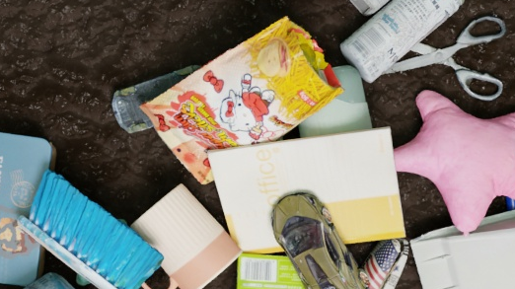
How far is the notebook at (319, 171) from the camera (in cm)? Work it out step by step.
Edges: (220, 203), (398, 180)
Actual size: about 20.5 cm
Size in pixels = sqrt((398 - 220)^2 + (203 - 180)^2) = 179 px
Focal length: about 910 px
Depth = focal length * actual size / size in pixels = 910 * 20.5 / 179 = 104.2 cm
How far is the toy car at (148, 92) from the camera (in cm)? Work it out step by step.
Edges: (112, 97), (199, 67)
Actual size: about 10.7 cm
Size in pixels = sqrt((199 - 112)^2 + (97 - 67)^2) = 92 px
Depth = focal length * actual size / size in pixels = 910 * 10.7 / 92 = 105.8 cm
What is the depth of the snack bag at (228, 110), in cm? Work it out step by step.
Edges: (168, 147), (323, 50)
Actual size: about 20.2 cm
Size in pixels = sqrt((323 - 168)^2 + (147 - 50)^2) = 183 px
Depth = focal length * actual size / size in pixels = 910 * 20.2 / 183 = 100.4 cm
